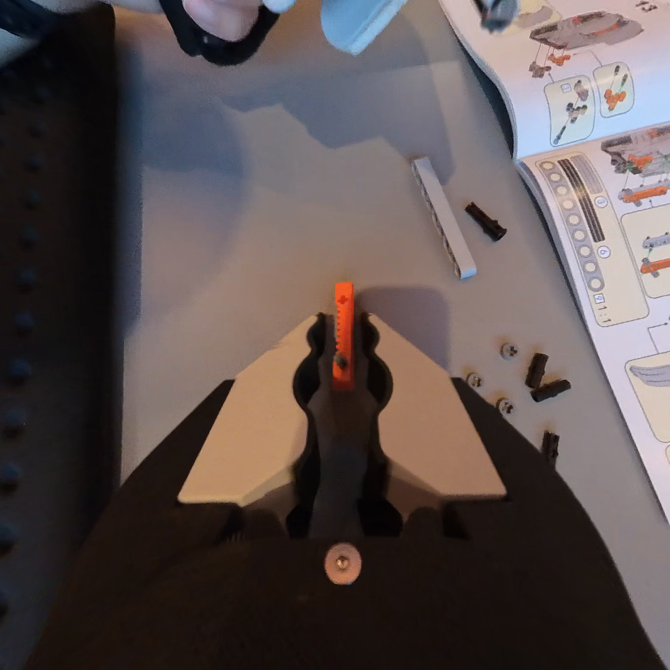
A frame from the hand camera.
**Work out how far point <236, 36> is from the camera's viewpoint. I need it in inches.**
roughly 5.9 inches

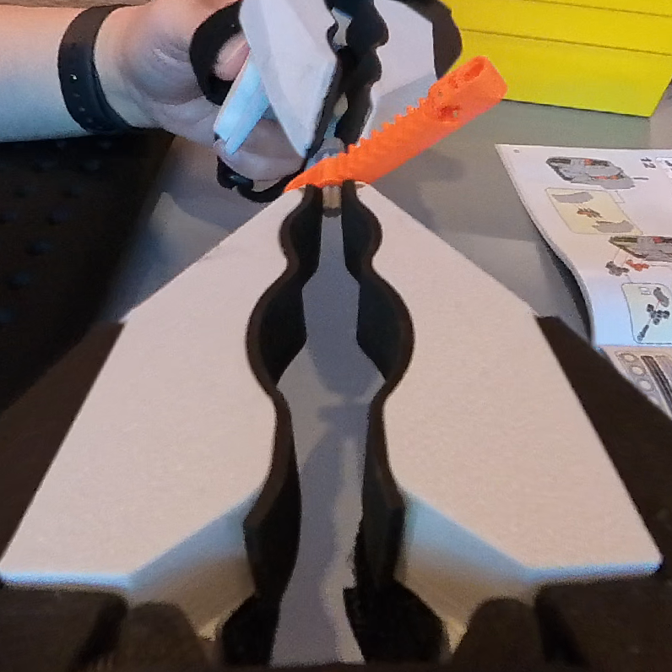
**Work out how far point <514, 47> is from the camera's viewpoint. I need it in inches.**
roughly 17.5 inches

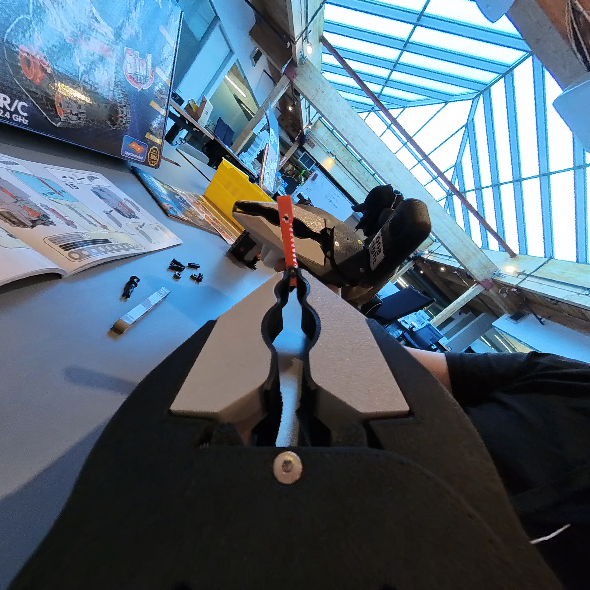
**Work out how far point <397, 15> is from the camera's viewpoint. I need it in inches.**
roughly 186.0 inches

